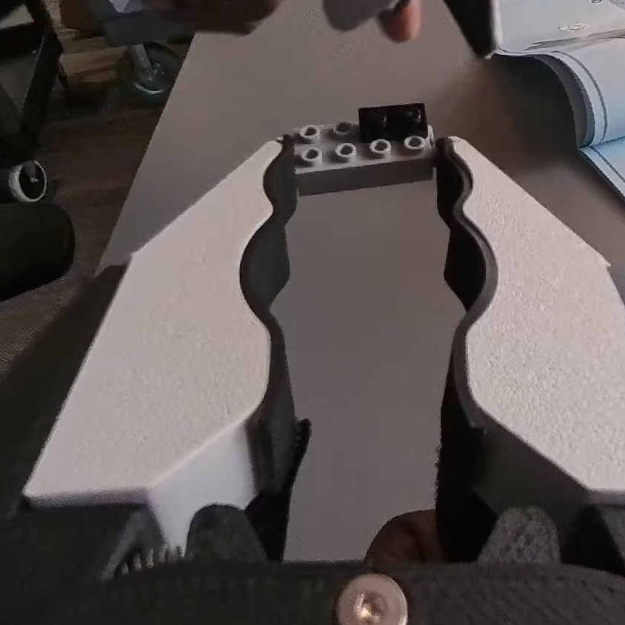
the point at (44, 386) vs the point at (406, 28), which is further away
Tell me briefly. The point at (406, 28).
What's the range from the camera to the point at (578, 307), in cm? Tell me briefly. Roughly 8.5 centimetres.
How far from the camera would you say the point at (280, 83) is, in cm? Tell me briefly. Roughly 35.1 centimetres.
